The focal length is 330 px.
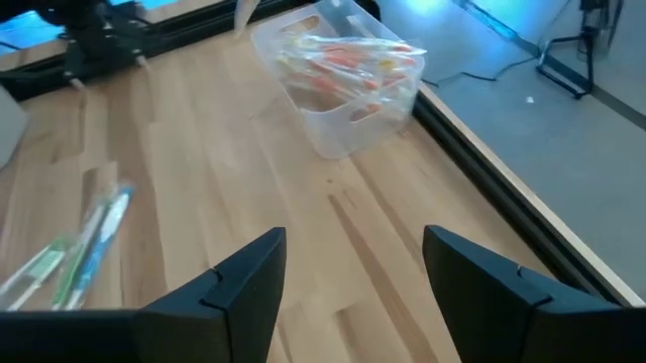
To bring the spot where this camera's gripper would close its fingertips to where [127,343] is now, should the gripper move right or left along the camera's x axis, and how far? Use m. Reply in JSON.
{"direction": "left", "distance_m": 0.032}

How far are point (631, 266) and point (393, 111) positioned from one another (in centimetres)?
120.4

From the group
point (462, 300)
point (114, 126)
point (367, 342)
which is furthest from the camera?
point (114, 126)

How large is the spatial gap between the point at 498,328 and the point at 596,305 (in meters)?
0.018

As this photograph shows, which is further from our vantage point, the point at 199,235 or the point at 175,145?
the point at 175,145

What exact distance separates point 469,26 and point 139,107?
199.5 centimetres

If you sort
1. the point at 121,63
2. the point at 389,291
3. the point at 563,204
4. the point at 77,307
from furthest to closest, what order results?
the point at 563,204 → the point at 121,63 → the point at 77,307 → the point at 389,291

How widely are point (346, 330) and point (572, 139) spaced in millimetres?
1519

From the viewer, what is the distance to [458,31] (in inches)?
74.92

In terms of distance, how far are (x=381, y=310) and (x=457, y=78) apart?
1654mm

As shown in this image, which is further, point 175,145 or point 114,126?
point 114,126

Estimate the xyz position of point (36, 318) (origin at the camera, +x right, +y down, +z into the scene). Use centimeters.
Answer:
(-3.1, 1.4, 3.4)

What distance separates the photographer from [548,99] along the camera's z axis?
1.508 m

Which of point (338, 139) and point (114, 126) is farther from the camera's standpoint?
point (114, 126)

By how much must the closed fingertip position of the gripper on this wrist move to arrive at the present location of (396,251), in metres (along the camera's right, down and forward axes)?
(0.051, 0.047, 0.194)

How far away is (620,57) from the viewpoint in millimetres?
1608

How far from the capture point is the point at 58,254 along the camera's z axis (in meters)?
0.340

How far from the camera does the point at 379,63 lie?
1.115 feet

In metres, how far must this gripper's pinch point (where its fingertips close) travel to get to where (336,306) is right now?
0.194

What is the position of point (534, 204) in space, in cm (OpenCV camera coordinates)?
(18.9, 2.1, 29.9)

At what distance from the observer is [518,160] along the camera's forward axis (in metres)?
1.335

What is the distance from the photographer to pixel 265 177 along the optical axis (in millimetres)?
371

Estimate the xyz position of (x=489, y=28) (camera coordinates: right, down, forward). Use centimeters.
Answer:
(92.7, -88.8, 188.5)

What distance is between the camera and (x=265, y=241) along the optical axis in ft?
0.300

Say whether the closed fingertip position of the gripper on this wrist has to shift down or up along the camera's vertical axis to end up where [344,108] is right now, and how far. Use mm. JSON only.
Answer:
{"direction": "up", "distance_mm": 88}

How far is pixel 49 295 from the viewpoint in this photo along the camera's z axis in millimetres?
317

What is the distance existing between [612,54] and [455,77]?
2.545 ft
